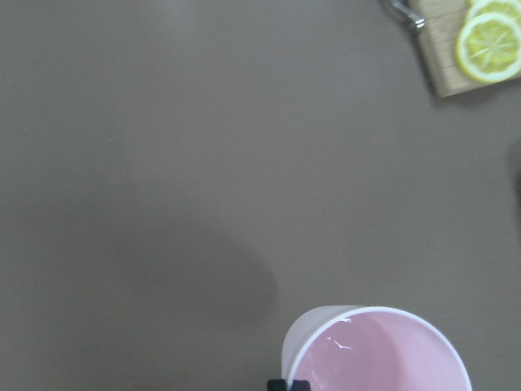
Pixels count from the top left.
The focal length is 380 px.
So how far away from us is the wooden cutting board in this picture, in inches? 12.6 inches
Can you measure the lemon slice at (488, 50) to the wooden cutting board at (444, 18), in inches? 1.8 inches
